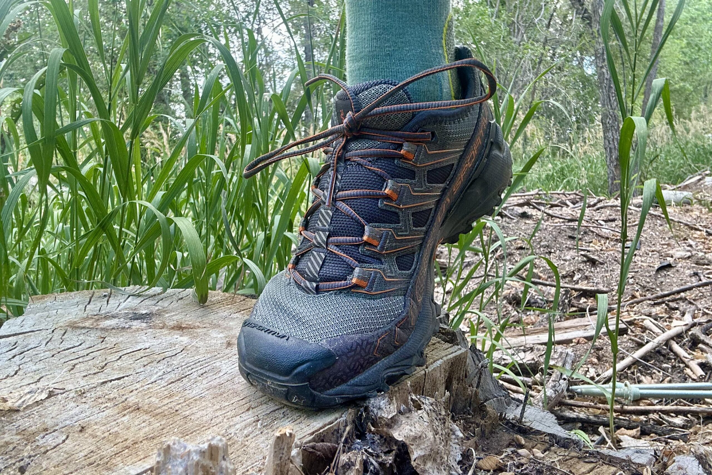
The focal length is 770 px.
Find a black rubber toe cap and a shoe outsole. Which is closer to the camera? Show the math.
Black rubber toe cap: pixel (280, 354), depth: about 55.8 cm
Shoe outsole: pixel (429, 312), depth: about 65.1 cm
Depths: 55.8 < 65.1
Answer: black rubber toe cap
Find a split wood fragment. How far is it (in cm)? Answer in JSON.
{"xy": [556, 381], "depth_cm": 81.1}
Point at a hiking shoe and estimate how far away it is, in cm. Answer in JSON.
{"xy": [374, 238], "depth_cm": 61.8}
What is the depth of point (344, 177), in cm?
63.8
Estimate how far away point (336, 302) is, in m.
0.595
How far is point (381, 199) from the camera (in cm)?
62.5
